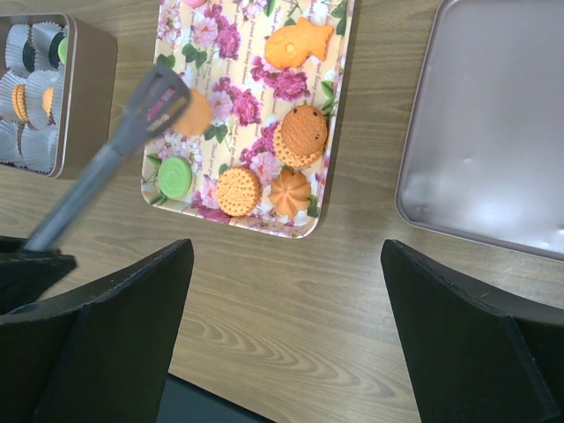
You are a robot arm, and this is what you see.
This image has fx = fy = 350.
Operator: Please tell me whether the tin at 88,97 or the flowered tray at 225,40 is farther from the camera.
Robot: tin
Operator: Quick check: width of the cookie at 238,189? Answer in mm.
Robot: 49
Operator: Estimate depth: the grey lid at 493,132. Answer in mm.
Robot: 249
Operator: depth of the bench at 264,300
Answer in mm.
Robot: 341
